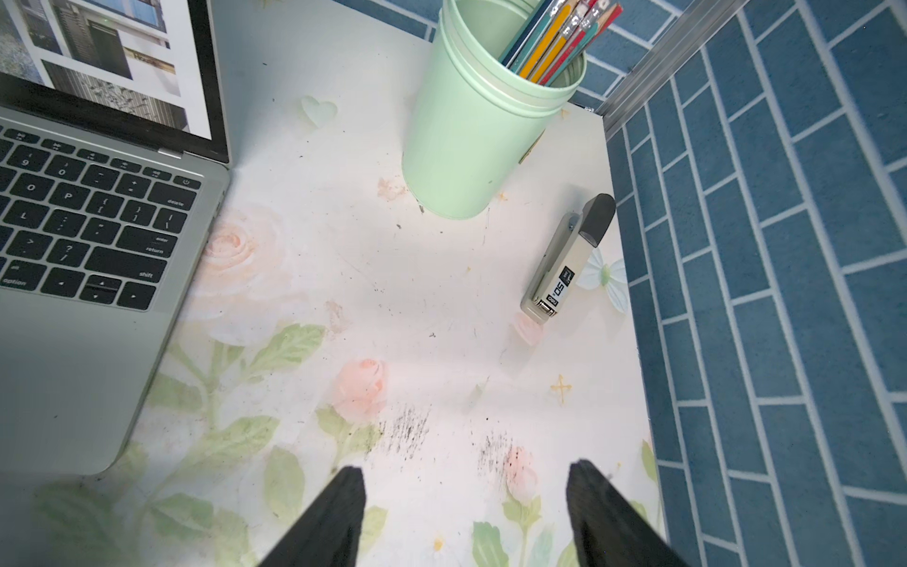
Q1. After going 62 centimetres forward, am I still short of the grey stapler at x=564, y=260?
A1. No.

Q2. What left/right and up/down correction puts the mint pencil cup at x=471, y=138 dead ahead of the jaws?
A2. Right: 0.8 centimetres; up: 7.8 centimetres.

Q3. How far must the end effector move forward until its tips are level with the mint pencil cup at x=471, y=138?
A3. 21.2 centimetres.

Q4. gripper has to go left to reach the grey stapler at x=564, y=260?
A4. No.

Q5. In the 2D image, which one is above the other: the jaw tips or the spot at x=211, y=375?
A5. The spot at x=211, y=375.

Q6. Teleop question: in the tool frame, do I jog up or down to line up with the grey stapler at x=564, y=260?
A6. Down.

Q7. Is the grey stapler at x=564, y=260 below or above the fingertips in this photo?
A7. Above.

